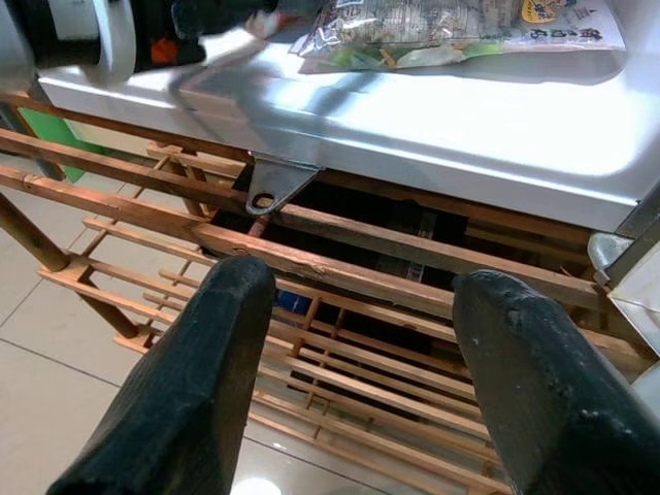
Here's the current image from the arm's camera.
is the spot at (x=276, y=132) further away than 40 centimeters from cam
No.
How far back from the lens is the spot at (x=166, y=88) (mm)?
Roughly 252 millimeters.
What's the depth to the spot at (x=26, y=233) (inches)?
Roughly 16.6 inches.
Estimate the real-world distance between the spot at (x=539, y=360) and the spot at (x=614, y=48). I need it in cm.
Roughly 21.7 centimeters.
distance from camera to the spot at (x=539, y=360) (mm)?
Roughly 64 millimeters.
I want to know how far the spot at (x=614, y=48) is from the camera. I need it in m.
Roughly 0.209 meters.
